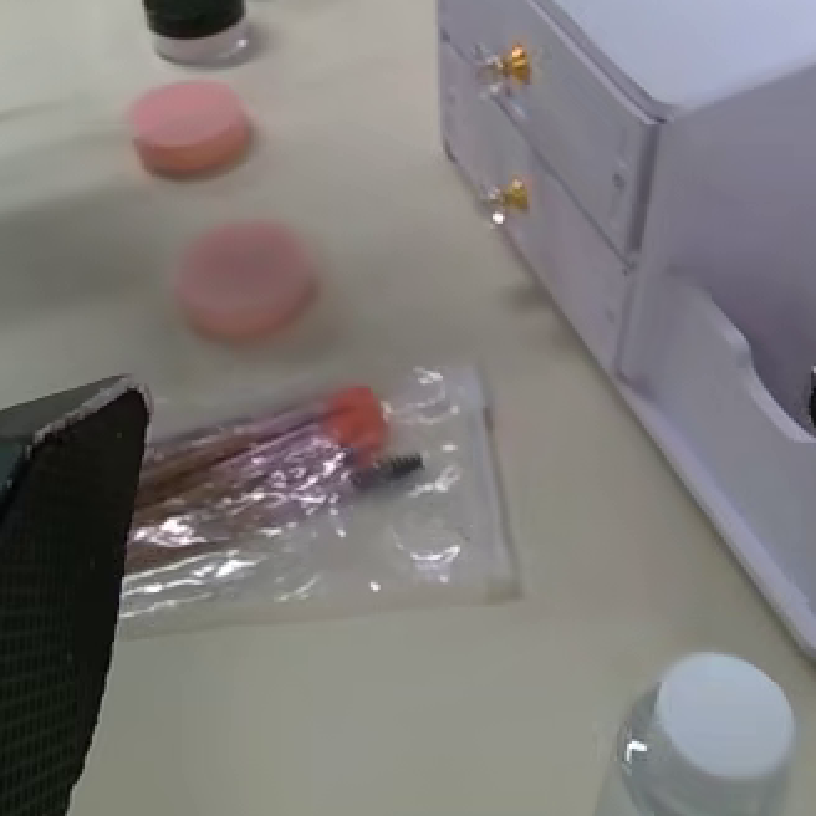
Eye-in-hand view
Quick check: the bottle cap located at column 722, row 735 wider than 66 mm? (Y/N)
N.
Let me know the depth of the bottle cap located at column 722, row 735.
Approx. 19.0 cm.
